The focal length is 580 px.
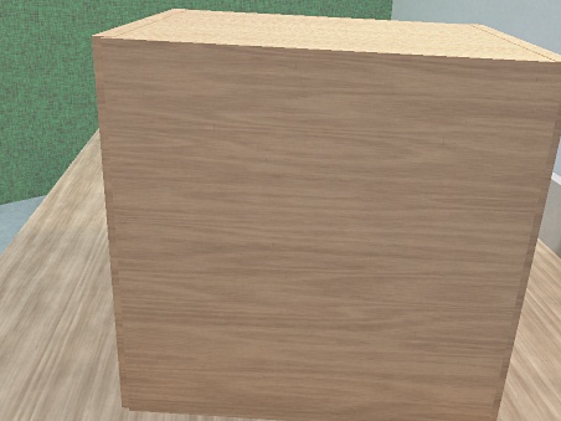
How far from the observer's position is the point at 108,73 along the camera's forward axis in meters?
0.425

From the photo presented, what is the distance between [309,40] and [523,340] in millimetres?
441

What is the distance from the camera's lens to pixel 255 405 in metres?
0.539

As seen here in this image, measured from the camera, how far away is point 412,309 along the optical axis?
1.604 ft

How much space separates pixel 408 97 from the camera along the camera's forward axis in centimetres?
41.8

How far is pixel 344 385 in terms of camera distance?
0.524m

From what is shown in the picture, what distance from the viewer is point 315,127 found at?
1.415 ft

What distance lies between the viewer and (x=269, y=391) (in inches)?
20.94

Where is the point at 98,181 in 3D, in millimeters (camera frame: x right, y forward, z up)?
(-334, 1079, 53)

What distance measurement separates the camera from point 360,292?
48.5 cm

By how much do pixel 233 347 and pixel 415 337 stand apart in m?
0.157

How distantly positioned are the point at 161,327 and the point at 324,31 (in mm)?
296

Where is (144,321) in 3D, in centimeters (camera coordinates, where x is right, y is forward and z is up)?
(-11.7, 50.9, -9.5)

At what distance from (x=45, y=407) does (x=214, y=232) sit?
0.246 meters

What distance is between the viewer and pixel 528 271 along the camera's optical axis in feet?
1.548

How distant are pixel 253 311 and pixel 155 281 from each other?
8.6 centimetres

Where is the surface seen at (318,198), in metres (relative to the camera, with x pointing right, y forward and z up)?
(0.030, 0.454, 0.010)
